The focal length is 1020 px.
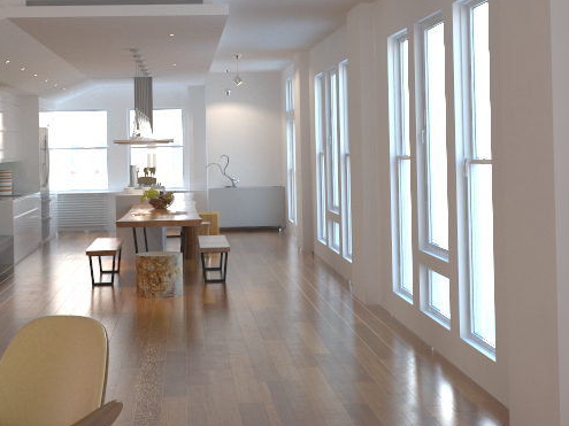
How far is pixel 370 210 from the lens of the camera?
920 cm

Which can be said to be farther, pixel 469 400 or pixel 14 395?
pixel 469 400

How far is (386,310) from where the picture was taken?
29.3 feet

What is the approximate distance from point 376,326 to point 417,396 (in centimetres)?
224

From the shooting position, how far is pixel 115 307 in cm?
933

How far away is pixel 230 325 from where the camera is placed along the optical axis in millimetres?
8314

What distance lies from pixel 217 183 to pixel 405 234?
9496mm

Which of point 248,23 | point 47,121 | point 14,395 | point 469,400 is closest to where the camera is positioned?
point 14,395

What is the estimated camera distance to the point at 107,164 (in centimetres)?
1808

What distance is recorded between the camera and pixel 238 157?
1767 centimetres

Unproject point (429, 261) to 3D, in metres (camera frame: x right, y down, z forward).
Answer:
(1.02, 0.34, 7.33)

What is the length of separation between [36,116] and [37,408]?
11.6m

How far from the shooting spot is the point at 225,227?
698 inches

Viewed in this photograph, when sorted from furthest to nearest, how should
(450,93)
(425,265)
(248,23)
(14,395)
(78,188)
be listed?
1. (78,188)
2. (248,23)
3. (425,265)
4. (450,93)
5. (14,395)

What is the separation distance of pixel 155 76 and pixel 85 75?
1.12m

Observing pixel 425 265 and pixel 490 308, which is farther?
pixel 425 265

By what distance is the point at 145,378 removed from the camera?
6476 millimetres

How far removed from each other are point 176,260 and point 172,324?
161 cm

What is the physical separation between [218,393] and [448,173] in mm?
2061

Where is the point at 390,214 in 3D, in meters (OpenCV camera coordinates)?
(0.89, 0.01, 8.63)

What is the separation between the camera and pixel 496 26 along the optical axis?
5591 mm

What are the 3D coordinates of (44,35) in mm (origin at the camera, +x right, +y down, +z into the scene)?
(-2245, -1662, 9350)

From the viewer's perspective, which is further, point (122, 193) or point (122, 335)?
point (122, 193)
